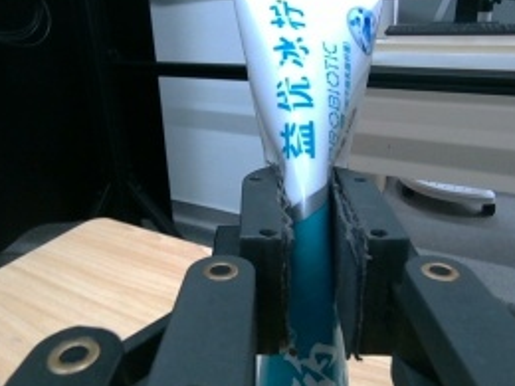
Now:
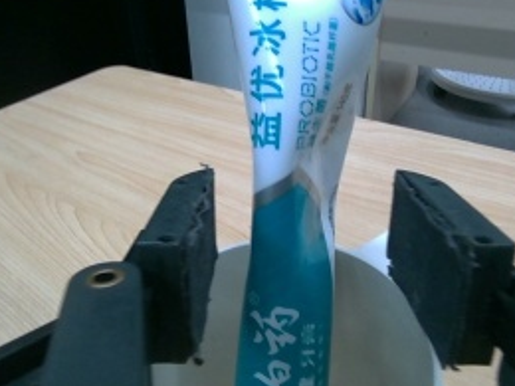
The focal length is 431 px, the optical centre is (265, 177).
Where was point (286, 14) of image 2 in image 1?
moved
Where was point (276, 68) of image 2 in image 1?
moved
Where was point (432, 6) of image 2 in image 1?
[393, 124]
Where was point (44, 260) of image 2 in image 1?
out of view
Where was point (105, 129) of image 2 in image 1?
[89, 301]
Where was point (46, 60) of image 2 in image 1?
[27, 180]
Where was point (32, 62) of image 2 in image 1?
[13, 183]
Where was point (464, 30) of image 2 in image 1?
[423, 145]
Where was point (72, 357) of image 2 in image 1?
on the gripper
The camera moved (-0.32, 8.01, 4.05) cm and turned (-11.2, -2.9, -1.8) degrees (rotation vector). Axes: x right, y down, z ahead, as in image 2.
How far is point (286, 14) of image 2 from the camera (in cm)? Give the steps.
In image 1: it moved, so can't triangulate
Depth ≈ 7.8 cm
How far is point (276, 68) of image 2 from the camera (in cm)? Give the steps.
In image 1: it moved, so can't triangulate
Depth ≈ 8.0 cm
